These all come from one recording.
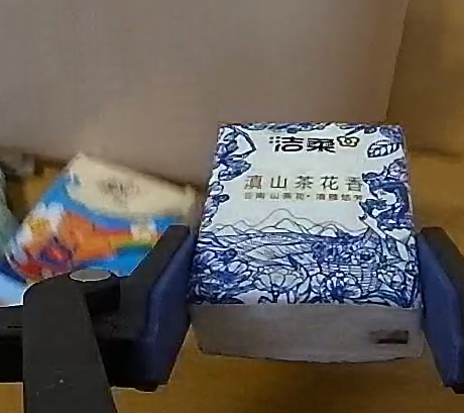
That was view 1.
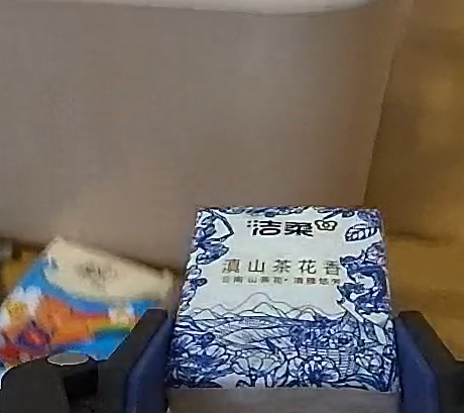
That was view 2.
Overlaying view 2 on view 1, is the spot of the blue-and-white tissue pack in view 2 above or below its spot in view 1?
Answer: below
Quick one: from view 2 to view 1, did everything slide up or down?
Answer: up
